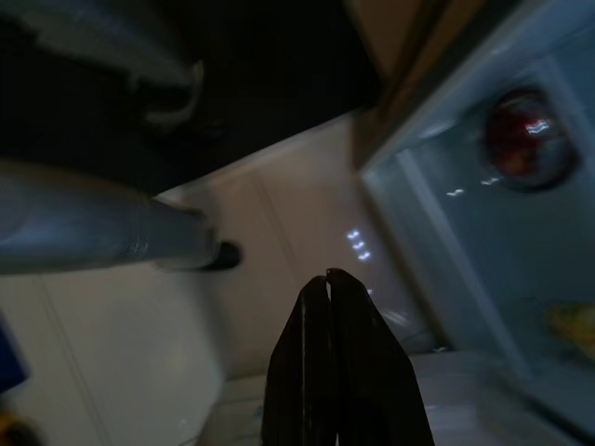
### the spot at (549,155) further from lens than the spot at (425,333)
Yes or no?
no

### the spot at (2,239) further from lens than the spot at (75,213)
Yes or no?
no

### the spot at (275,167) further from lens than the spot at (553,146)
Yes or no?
yes

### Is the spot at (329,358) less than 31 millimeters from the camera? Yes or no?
no

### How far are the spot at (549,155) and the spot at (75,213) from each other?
570 millimeters

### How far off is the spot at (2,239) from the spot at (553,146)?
615 millimeters

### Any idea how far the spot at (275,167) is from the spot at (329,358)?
826 millimeters

